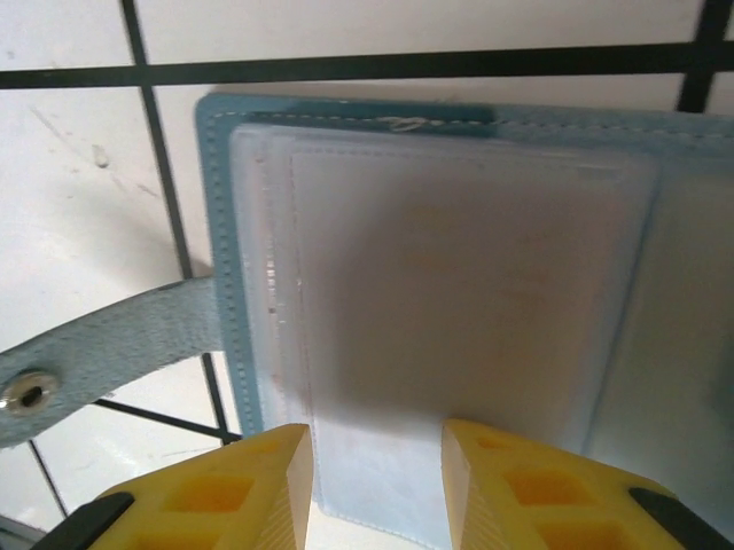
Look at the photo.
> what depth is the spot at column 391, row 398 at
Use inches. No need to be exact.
4 inches.
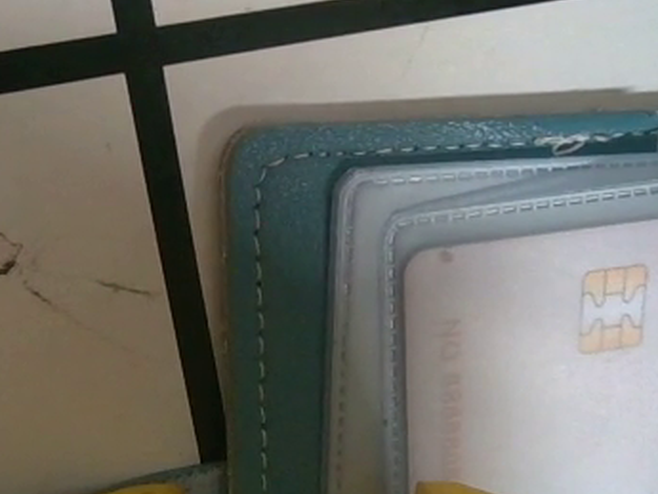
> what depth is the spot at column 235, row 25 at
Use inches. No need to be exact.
3 inches.
